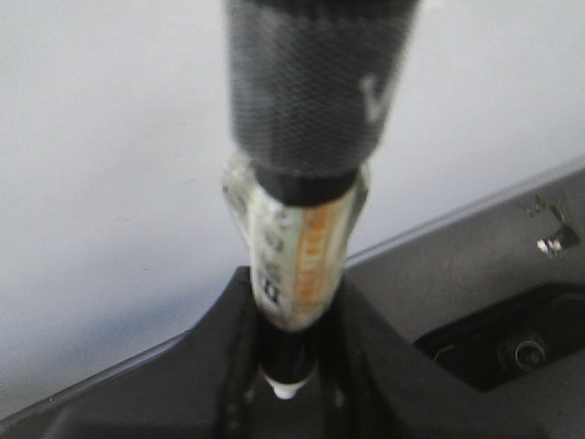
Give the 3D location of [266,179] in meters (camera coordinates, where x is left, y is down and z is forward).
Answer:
(0.004, -0.003, 0.065)

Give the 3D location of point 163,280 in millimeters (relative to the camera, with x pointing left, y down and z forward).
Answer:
(89, 56, 309)

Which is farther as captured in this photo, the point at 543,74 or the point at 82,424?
the point at 543,74

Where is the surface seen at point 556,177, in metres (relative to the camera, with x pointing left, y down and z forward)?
(-0.209, -0.017, 0.360)

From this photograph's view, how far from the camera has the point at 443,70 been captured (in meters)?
0.241

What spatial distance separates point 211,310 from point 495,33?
0.695ft

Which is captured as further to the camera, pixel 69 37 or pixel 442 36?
pixel 442 36

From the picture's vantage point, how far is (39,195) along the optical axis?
0.224 metres

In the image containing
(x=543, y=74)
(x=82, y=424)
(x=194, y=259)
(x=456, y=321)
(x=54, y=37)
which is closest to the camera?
(x=82, y=424)

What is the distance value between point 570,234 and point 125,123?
1.035 meters

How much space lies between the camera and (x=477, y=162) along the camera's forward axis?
0.315 metres

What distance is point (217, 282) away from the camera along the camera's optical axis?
0.332 m

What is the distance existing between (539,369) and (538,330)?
0.083 metres

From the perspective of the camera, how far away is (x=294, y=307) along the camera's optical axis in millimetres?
89

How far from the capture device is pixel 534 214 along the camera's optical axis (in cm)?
99.6

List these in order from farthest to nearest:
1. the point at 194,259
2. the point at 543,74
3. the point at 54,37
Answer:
the point at 194,259 > the point at 543,74 > the point at 54,37

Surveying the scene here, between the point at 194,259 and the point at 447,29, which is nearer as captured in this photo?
the point at 447,29

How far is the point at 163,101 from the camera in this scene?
204mm

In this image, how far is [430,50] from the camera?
0.745ft

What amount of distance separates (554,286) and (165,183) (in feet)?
3.147

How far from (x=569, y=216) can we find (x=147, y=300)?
0.969 metres

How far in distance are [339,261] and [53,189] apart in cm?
19.1

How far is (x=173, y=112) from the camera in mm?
211
